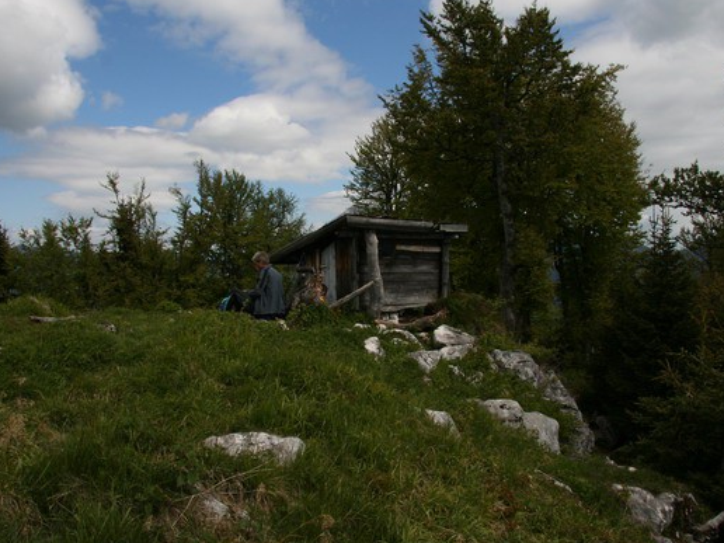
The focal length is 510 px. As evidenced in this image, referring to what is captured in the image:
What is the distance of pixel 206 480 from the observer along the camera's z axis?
3.89m

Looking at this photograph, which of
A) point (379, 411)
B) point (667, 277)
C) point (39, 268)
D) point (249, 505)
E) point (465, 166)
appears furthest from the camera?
point (39, 268)

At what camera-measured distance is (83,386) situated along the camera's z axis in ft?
18.8

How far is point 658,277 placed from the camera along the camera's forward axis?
1539cm

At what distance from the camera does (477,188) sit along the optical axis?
2002 cm

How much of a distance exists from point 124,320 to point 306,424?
6042 mm

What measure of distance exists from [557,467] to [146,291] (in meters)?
19.0

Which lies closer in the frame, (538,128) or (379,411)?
(379,411)

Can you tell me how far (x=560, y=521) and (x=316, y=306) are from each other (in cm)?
735

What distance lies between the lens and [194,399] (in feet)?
17.1

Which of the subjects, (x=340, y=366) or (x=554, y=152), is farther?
(x=554, y=152)

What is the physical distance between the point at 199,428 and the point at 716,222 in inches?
880

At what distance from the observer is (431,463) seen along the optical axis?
503 cm

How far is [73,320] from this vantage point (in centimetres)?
852

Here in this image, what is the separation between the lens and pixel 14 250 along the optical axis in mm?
25233

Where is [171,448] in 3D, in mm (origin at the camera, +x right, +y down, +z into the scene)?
(-1514, 1409, 4073)

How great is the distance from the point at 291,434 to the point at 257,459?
0.77 m

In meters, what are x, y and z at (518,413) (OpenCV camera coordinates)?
(2.69, 2.43, 8.64)

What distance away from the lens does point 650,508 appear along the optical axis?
7117 mm

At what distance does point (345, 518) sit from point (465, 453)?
2027 mm

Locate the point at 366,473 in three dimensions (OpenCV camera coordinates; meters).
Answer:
(0.04, 1.77, 4.45)

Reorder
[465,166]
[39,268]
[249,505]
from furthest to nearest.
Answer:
[39,268] → [465,166] → [249,505]

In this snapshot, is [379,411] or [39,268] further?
[39,268]
